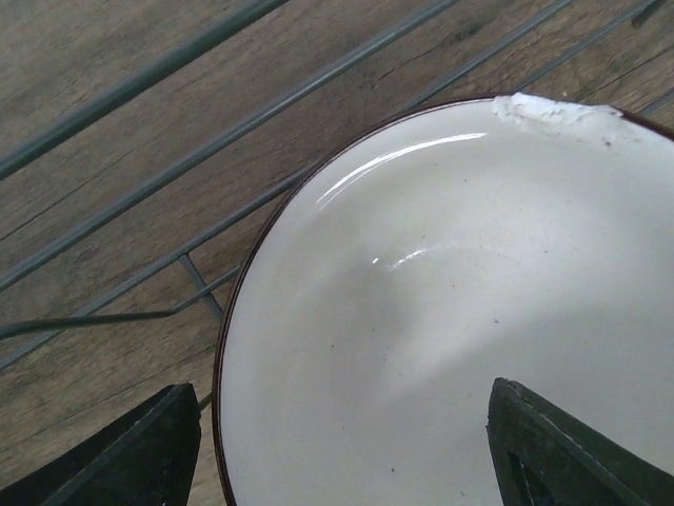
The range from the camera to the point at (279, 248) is 10 cm.
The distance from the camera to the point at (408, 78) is 16 cm.
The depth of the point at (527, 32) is 16 cm.
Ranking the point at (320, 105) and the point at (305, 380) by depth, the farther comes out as the point at (320, 105).
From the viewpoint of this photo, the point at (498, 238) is 11 cm away.
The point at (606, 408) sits 11 cm from the camera.
